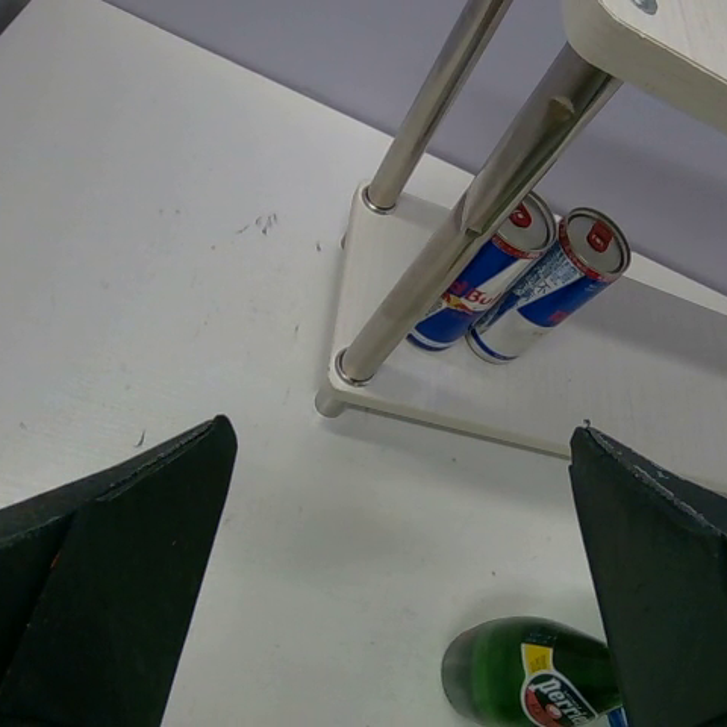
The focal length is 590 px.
Align with the green bottle: left or right?
Right
How far away is the shelf leg at (574, 90) from the hand's fingertips?
14.8 centimetres
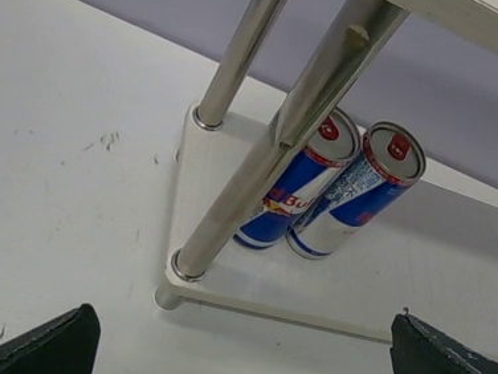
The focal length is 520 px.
Align with the shelf leg at (366, 20): left or right?
Right
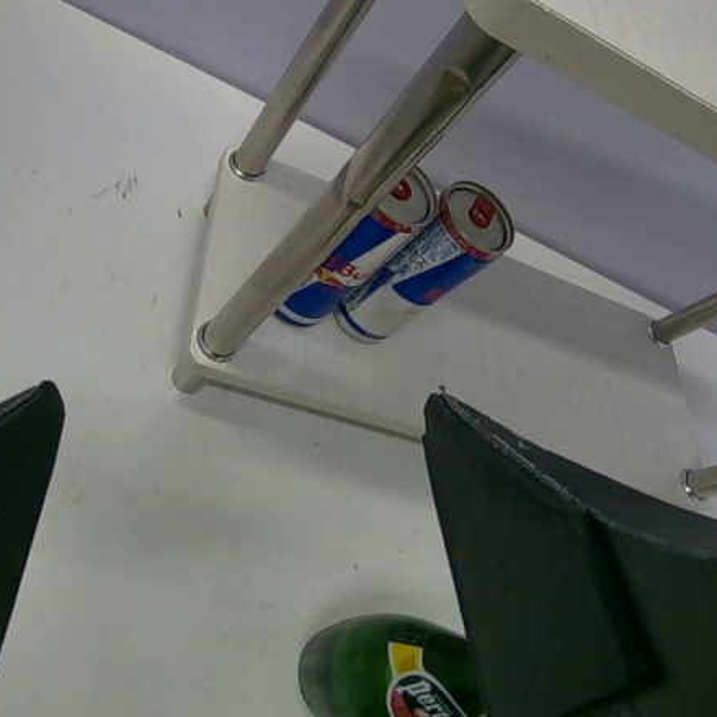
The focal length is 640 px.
Align with the green bottle: left or right?
Right
